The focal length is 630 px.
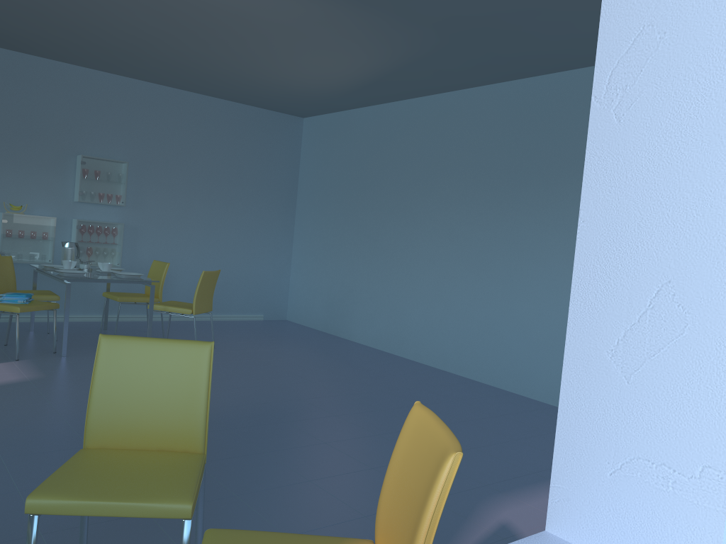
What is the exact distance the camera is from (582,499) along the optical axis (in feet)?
2.45

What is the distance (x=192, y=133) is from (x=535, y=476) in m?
5.30

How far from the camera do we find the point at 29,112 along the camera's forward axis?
5866mm

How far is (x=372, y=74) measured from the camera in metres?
5.42

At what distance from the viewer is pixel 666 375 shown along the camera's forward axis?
2.22 feet

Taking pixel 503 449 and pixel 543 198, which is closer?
pixel 503 449

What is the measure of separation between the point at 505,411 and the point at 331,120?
423 centimetres

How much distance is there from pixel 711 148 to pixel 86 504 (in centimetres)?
149

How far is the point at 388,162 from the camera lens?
6287mm

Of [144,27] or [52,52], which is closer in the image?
[144,27]

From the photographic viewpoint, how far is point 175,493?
157 cm

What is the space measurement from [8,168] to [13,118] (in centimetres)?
47

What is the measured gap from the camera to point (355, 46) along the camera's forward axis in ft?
15.4

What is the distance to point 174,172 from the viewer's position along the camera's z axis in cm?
677

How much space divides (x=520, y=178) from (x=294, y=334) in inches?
117

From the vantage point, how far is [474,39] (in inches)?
169

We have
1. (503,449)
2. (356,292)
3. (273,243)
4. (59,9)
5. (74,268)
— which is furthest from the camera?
(273,243)

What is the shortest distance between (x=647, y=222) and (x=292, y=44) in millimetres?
4510

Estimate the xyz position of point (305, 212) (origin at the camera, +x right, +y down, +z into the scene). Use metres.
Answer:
(-0.69, -0.71, 7.56)

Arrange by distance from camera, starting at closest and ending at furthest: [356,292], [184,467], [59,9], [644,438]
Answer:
[644,438]
[184,467]
[59,9]
[356,292]

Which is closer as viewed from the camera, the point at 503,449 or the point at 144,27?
the point at 503,449

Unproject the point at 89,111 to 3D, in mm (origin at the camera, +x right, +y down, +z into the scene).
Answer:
(-2691, -1581, 6192)

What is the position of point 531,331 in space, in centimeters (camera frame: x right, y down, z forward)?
(127, 45, 473)
